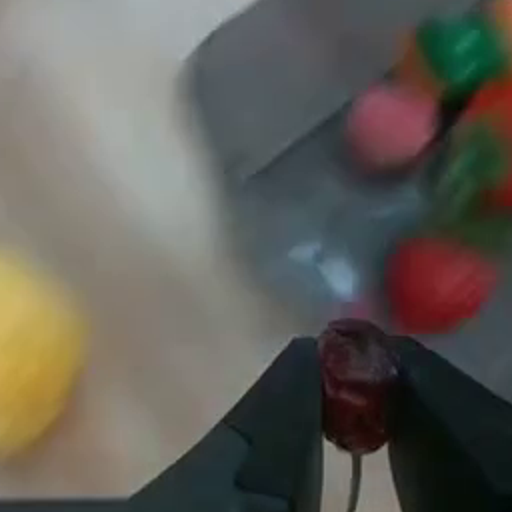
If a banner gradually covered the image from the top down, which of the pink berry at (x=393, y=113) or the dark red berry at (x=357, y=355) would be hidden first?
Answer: The pink berry
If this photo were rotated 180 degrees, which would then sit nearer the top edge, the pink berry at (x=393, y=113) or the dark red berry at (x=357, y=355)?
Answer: The dark red berry
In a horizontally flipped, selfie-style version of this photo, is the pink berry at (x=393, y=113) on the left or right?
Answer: Left
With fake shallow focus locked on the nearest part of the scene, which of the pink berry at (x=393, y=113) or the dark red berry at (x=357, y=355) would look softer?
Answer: The pink berry
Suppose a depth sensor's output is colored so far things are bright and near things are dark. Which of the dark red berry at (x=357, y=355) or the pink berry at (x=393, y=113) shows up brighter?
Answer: The pink berry
